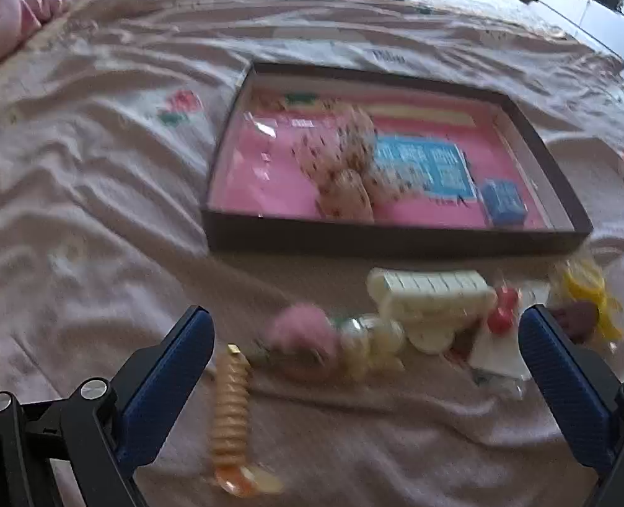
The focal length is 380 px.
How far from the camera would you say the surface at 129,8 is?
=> 21.2 in
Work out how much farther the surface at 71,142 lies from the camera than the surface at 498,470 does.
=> 6.0 in
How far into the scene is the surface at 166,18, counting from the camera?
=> 20.8 in
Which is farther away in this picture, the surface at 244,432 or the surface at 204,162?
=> the surface at 204,162
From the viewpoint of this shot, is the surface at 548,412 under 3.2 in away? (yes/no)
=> no
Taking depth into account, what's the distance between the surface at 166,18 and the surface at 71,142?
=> 13.8 in
